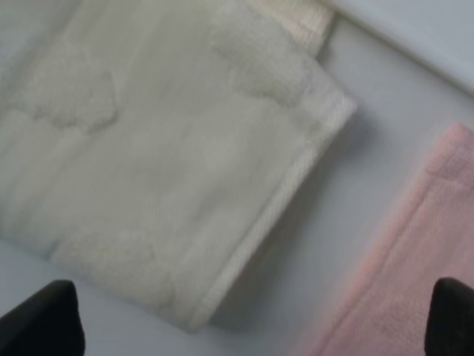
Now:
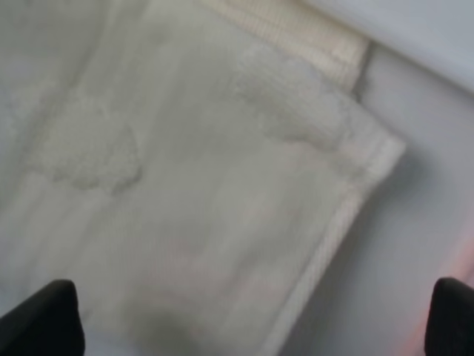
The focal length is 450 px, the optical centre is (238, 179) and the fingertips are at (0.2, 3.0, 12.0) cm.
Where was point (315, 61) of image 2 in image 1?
[284, 24]
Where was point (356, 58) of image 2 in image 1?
[321, 28]
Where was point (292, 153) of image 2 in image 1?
[258, 107]
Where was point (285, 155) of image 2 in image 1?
[251, 108]
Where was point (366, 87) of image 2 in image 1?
[329, 57]
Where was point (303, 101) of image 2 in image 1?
[271, 57]
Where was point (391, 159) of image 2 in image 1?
[344, 115]
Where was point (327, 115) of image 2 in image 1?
[291, 71]
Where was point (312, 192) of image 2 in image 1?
[273, 143]
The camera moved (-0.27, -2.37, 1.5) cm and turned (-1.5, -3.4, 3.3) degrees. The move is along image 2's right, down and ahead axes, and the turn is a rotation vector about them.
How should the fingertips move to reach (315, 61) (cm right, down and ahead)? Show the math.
In image 1: (284, 24)
Lens distortion: small
With the camera's turn undone = (284, 24) rotated by (1.5, 3.4, -3.3) degrees = (302, 6)
Shift in y = 6 − 61 = -55 px
Pixels from centre = 6 − 179 = -173 px
Depth = (focal length × move down − pixels from centre × move ahead) / shift = (450 × (-2.37) − (-173) × 1.5) / (-55) = (-1066.5 − (-259.5)) / (-55) = -807 / (-55) = 14.7 cm
Right of the camera = (x − centre x) × depth / focal length = (315 − 238) × 14.7 / 450 = 2.5 cm
Down from the camera = (y − centre y) × depth / focal length = (61 − 179) × 14.7 / 450 = -3.9 cm
From the fingertips = (right, down, depth) − fingertips = (2.5, -3.9, 14.7) − (0.2, 3.0, 12.0) = (2.3, -6.9, 2.7) cm
Between the fingers? no
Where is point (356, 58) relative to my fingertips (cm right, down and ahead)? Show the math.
In image 1: (321, 28)
Lens distortion: small
With the camera's turn undone = (321, 28) rotated by (1.5, 3.4, -3.3) degrees = (340, 7)
Shift in y = 7 − 58 = -51 px
Pixels from centre = 7 − 179 = -172 px
Depth = (focal length × move down − pixels from centre × move ahead) / shift = (450 × (-2.37) − (-172) × 1.5) / (-51) = (-1066.5 − (-258)) / (-51) = -808.5 / (-51) = 15.9 cm
Right of the camera = (x − centre x) × depth / focal length = (356 − 238) × 15.9 / 450 = 4.2 cm
Down from the camera = (y − centre y) × depth / focal length = (58 − 179) × 15.9 / 450 = -4.3 cm
From the fingertips = (right, down, depth) − fingertips = (4.2, -4.3, 15.9) − (0.2, 3.0, 12.0) = (4.0, -7.3, 3.9) cm
Between the fingers? no
